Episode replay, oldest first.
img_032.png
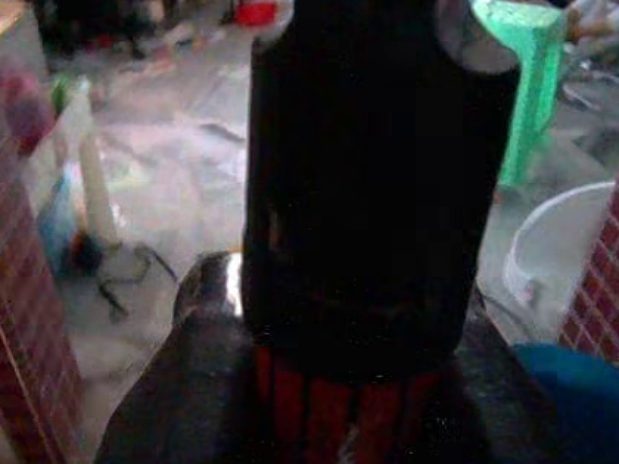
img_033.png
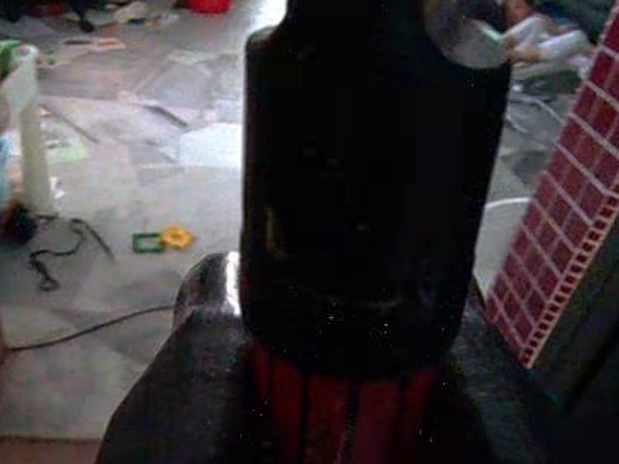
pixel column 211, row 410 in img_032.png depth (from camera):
59mm
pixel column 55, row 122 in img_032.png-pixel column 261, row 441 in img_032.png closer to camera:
pixel column 261, row 441 in img_032.png
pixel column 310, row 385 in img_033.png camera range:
61mm
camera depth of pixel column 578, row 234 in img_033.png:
874mm
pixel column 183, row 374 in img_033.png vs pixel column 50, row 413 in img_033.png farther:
pixel column 50, row 413 in img_033.png
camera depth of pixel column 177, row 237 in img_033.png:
1413mm
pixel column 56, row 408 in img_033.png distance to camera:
978mm
